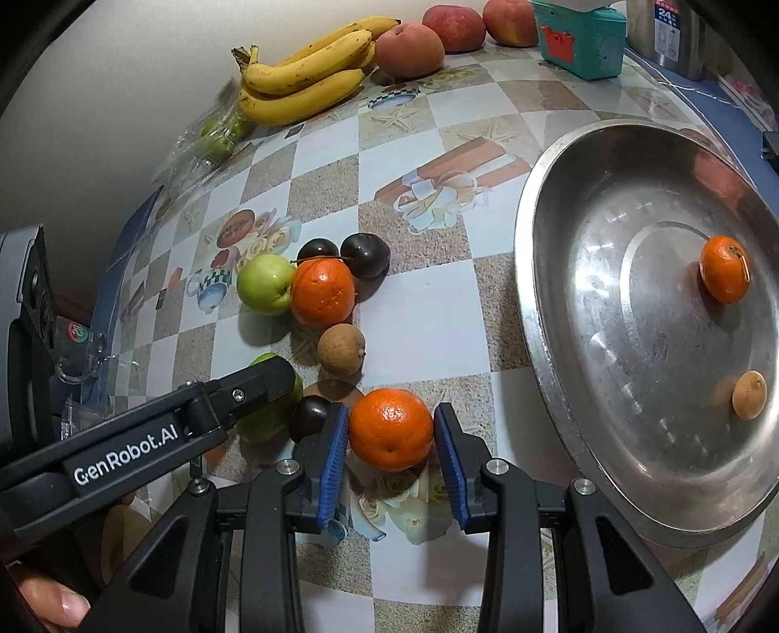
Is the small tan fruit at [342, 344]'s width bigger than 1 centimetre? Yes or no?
Yes.
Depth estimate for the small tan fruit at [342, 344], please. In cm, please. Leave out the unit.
14.1
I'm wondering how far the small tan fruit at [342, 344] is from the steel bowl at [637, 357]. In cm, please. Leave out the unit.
14.6
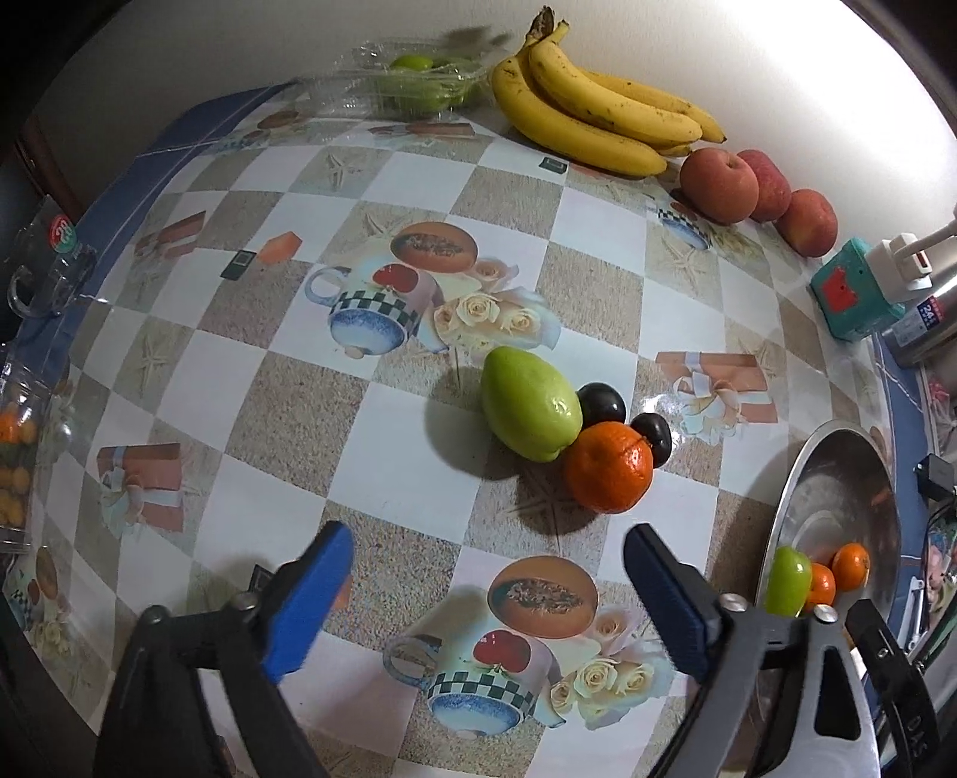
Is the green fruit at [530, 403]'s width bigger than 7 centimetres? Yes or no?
No.
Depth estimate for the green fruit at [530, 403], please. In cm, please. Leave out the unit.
14.4
